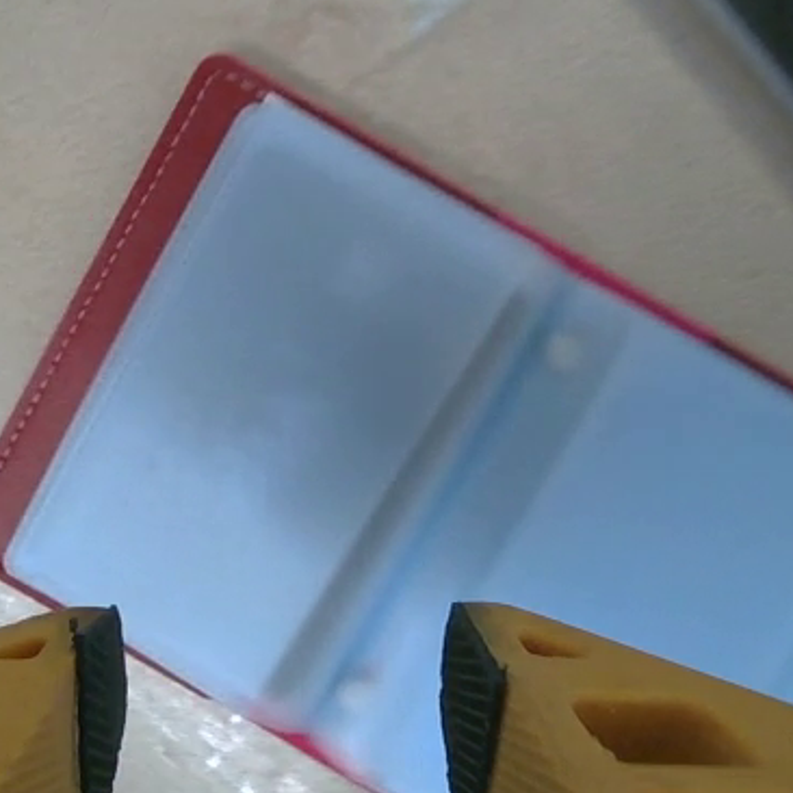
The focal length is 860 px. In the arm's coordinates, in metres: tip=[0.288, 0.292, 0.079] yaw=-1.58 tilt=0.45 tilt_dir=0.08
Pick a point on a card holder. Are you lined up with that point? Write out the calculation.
Card holder: at (371, 451)
Where the gripper would land: (302, 512)
Gap right in the picture ≈ 0.013 m
Gap up in the picture ≈ 0.012 m
Picture right, in the arm's axes = (cos(yaw), sin(yaw)) = (cos(-1.58), sin(-1.58)) = (-0.009, -1.000)
Picture up, in the arm's axes = (-sin(yaw), cos(yaw)) = (1.000, -0.009)
Move = gap right × picture right + gap up × picture up = 0.013 × (-0.009, -1.000) + 0.012 × (1.000, -0.009) = (0.012, -0.013) m
Target = tip + move = (0.288, 0.292) + (0.012, -0.013) = (0.300, 0.279) m
Length of the move = √(0.012² + (-0.013)²) = 0.018 m
Lined up (within 0.02 m)? 0.018 < 0.02, so yes
